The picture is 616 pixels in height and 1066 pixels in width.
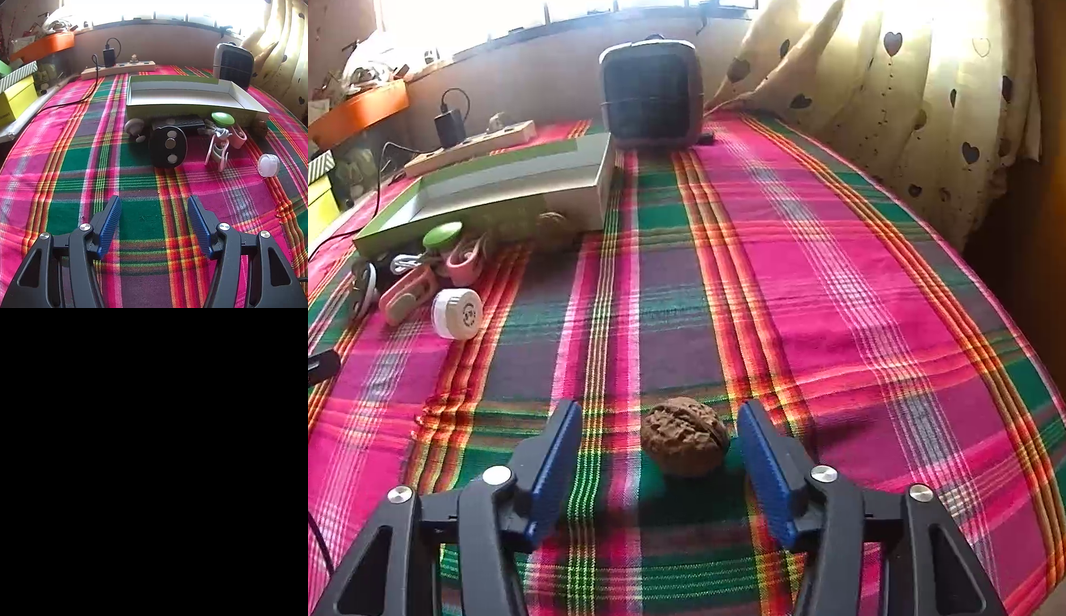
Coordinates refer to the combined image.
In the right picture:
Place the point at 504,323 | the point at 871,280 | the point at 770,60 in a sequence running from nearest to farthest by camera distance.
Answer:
the point at 504,323, the point at 871,280, the point at 770,60

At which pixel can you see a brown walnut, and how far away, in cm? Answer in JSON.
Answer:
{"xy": [686, 437], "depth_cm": 10.5}

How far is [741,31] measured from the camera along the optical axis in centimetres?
50.6

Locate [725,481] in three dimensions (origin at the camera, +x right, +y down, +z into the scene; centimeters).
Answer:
(1.4, 6.0, 11.1)

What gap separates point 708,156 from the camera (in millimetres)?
352

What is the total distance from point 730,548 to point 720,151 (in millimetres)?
380

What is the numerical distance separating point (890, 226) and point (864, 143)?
1.638 ft

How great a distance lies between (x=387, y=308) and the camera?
159mm

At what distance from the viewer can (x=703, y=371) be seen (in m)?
0.148

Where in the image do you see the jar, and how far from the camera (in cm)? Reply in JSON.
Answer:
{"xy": [457, 314], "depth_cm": 14.5}

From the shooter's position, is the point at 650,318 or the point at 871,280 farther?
the point at 871,280

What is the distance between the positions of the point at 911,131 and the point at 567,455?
0.758 m

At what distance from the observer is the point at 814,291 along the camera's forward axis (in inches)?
7.34

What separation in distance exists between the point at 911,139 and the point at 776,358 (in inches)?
26.24

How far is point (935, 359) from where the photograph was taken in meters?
0.146

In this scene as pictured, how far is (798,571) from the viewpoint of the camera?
0.276 feet

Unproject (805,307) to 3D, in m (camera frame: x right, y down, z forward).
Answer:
(0.063, -0.001, 0.177)

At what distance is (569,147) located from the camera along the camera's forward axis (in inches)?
12.58
